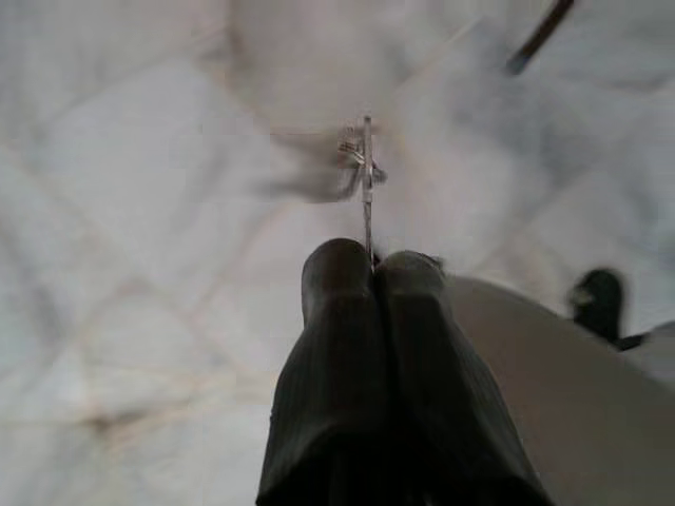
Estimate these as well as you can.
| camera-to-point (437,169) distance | 0.609 metres |
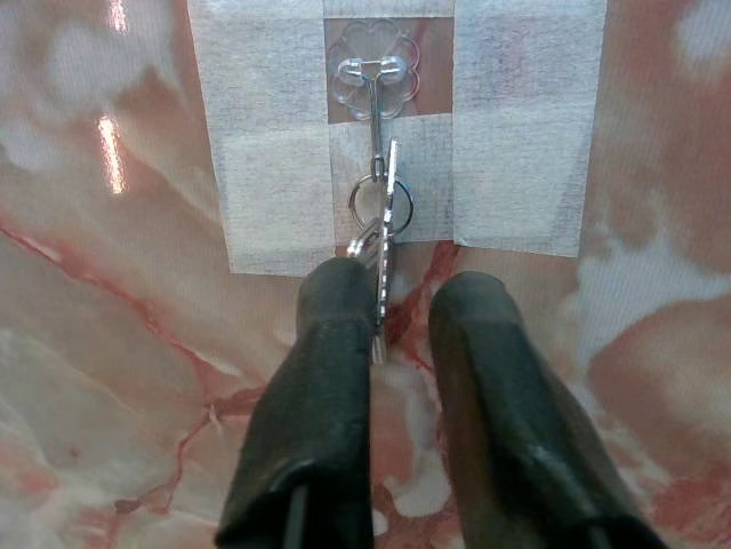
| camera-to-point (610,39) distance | 0.104 metres |
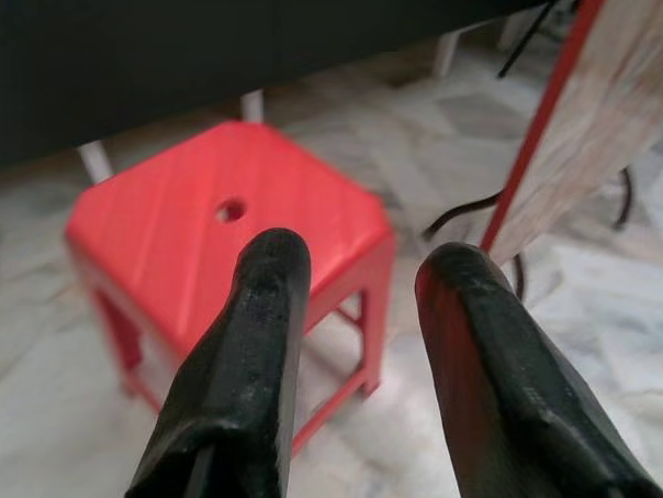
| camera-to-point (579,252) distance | 1.038 metres |
